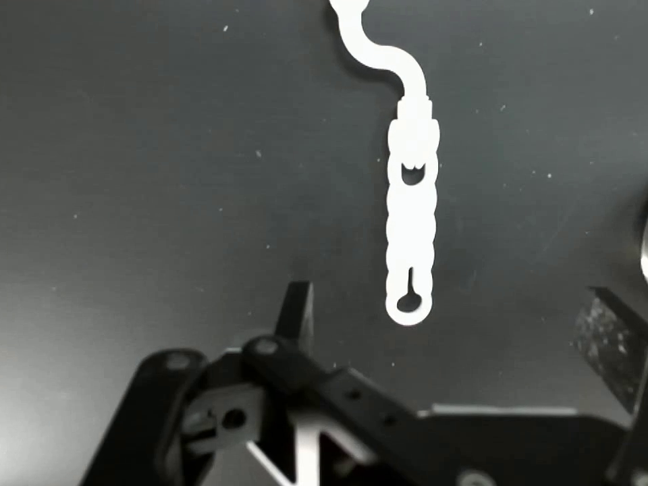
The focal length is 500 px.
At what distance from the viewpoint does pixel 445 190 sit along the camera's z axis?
0.765 feet

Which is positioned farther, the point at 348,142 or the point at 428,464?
the point at 348,142

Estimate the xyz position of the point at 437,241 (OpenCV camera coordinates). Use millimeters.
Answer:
(56, -1, 240)

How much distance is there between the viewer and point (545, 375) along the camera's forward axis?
26.1 centimetres

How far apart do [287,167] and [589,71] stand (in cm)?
14.5

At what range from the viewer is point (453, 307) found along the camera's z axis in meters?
0.25

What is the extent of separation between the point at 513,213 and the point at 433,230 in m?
0.04

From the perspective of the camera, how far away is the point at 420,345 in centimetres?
25.4

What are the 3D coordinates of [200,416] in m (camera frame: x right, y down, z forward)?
(-0.026, 0.037, 0.107)

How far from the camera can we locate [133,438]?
0.09 metres

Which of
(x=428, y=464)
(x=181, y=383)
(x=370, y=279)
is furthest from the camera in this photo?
(x=370, y=279)

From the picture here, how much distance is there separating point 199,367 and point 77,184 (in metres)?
0.16

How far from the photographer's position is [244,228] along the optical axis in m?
0.24

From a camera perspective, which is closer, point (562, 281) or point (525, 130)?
point (525, 130)

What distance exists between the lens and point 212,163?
22.9 centimetres

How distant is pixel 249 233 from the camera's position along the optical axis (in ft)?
0.78

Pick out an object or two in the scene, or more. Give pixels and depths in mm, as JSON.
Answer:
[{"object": "white utensil", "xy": [413, 142], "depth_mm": 224}]

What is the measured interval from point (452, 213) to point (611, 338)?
111 mm
